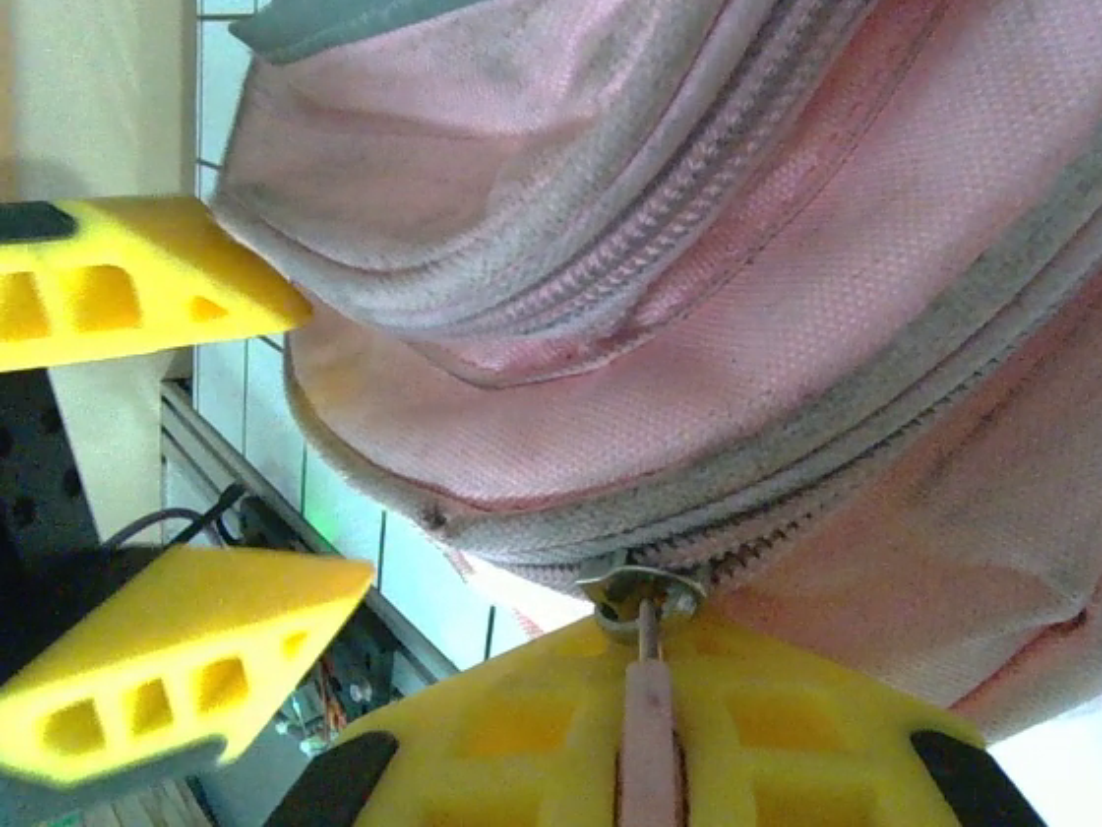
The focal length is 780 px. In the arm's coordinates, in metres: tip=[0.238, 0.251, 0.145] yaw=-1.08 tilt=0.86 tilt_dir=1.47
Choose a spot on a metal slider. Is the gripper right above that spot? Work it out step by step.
Metal slider: at (640, 597)
Going straight down, the gripper lands at: (1024, 486)
Gap right in the image: about 0.004 m
Gap up in the image: about 0.007 m, after correcting for the viewing angle (in raw pixels, the point is below the landing spot)
Image right, in the arm's axes = (cos(yaw), sin(yaw)) = (cos(-1.08), sin(-1.08)) = (0.471, -0.882)
Image up, in the arm's axes = (-sin(yaw), cos(yaw)) = (0.882, 0.471)
Move = gap right * image right + gap up * image up = 0.004 * (0.471, -0.882) + 0.007 * (0.882, 0.471) = (0.008, 0.000) m
Goal = tip + move = (0.238, 0.251) + (0.008, 0.000) = (0.246, 0.251) m
Length of the move = sqrt(0.008^2 + 0.000^2) = 0.008 m
Lined up (within 0.02 m)? 0.008 < 0.02, so yes
